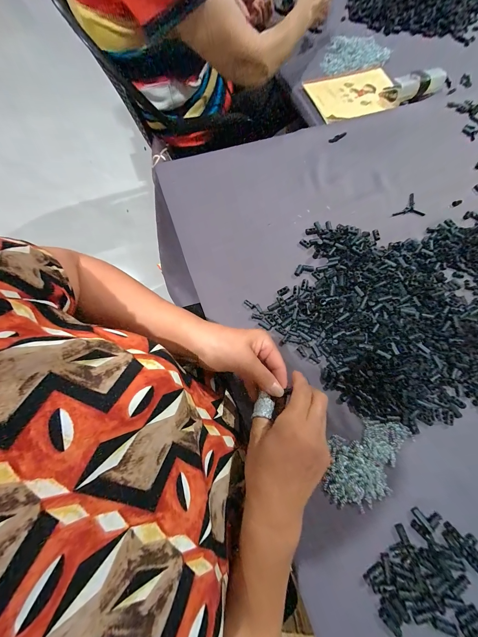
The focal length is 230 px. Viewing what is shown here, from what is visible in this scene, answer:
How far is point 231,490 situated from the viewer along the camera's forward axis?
0.832ft

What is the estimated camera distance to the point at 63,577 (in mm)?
129

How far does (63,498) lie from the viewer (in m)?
0.141

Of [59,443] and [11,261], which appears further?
[11,261]

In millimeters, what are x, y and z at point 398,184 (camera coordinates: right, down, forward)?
(312, -263, 461)

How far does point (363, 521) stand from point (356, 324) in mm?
253

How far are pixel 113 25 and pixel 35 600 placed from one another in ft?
2.480

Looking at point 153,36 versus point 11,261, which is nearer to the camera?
point 11,261

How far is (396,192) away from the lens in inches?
17.85

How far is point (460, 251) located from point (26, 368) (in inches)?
23.50

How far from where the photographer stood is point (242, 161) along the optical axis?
0.499m

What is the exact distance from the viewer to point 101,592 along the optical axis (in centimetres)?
13.8

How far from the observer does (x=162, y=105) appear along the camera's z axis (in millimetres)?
546

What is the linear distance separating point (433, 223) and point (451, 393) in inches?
12.08

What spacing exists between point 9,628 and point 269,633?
0.206 m

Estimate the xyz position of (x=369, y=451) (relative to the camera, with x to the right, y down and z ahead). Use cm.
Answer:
(17.4, 17.7, 31.3)

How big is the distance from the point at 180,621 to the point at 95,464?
11.5cm

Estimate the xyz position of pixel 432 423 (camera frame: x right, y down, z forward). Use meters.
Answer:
(0.268, 0.145, 0.325)

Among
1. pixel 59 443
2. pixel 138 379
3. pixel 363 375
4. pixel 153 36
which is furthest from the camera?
pixel 153 36

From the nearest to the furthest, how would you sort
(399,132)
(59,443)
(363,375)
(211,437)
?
(59,443), (211,437), (363,375), (399,132)

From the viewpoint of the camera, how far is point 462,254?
1.335ft

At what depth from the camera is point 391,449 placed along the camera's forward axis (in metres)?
0.314
